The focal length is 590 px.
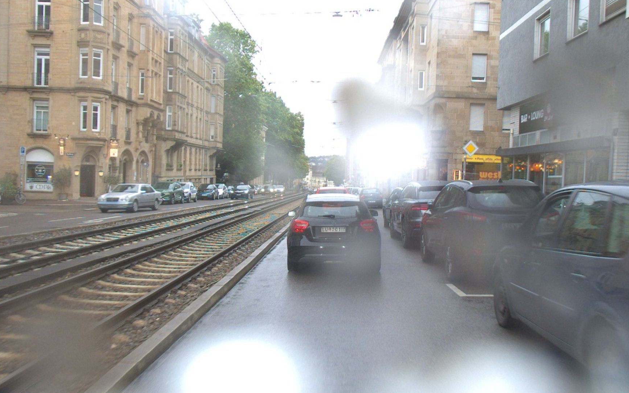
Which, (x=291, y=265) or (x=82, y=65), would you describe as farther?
(x=82, y=65)

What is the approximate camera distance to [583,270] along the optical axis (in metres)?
4.57

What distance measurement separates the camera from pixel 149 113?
48204 millimetres

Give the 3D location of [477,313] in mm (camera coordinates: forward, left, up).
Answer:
(7375, -2048, -1402)

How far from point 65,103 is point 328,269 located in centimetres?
3503

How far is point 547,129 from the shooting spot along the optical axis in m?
19.2

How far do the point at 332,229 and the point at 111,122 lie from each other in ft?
122

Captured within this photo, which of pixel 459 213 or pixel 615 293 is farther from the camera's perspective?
pixel 459 213

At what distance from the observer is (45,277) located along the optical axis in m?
9.30

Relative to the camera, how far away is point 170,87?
59876 mm

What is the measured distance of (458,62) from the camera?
3917 centimetres

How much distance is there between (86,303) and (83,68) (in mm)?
40309

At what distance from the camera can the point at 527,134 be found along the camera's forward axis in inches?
841

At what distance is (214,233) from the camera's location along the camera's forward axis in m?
19.1

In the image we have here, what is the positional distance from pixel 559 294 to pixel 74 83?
4030 centimetres

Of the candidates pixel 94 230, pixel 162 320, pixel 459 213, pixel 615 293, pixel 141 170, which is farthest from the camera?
pixel 141 170

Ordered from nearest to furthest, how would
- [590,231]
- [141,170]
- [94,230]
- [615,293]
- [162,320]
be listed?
1. [615,293]
2. [590,231]
3. [162,320]
4. [94,230]
5. [141,170]

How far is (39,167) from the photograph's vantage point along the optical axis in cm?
4061

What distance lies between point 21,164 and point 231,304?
34.8m

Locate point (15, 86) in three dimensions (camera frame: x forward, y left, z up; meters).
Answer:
(40.12, 20.46, 7.16)

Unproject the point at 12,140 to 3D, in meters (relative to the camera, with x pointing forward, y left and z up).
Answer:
(39.93, 20.56, 3.63)

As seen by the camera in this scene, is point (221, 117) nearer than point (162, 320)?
No

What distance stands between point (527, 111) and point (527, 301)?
17154mm
